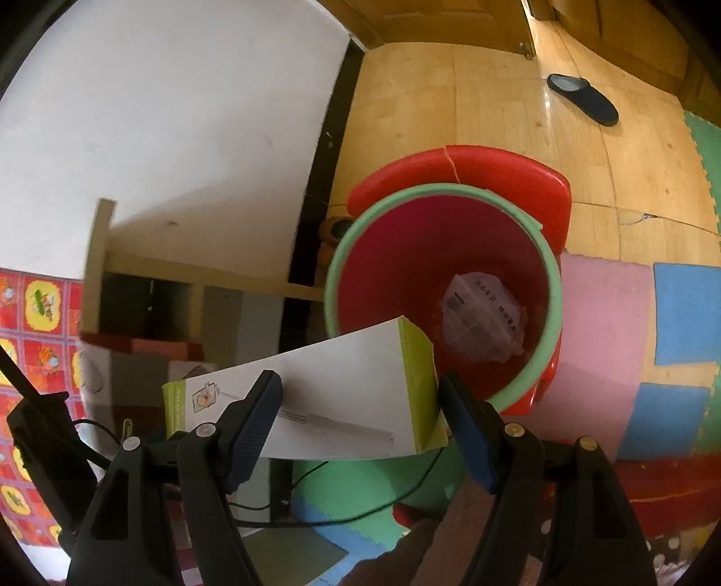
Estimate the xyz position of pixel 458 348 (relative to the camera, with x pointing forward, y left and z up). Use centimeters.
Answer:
(44.5, -16.5, -7.7)

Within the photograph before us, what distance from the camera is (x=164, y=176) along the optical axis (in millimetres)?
523

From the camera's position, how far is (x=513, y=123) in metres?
0.625

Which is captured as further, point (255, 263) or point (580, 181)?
point (255, 263)

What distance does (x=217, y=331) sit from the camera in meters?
0.711

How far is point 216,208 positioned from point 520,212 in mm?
739

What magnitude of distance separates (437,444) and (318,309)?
90.5 cm

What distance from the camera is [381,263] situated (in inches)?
14.16

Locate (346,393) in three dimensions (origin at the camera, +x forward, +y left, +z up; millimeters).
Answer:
(103, 6, -35)

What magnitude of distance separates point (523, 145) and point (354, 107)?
0.747 metres

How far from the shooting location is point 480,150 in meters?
0.234

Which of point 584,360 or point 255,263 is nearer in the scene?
point 584,360

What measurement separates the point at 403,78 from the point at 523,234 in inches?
42.35

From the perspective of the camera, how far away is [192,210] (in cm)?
61.3

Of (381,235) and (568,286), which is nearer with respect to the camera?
(381,235)

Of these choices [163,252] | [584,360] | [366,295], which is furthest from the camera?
[163,252]

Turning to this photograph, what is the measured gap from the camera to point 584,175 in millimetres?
508

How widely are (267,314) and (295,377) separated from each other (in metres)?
0.786

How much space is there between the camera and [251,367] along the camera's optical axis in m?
0.137

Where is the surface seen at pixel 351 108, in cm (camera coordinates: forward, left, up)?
(101.1, 4.4, 86.0)

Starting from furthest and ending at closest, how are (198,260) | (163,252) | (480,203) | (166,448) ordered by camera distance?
(198,260) → (163,252) → (480,203) → (166,448)

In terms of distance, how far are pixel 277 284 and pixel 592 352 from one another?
0.716 m

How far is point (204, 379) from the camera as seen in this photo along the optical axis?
0.507 feet
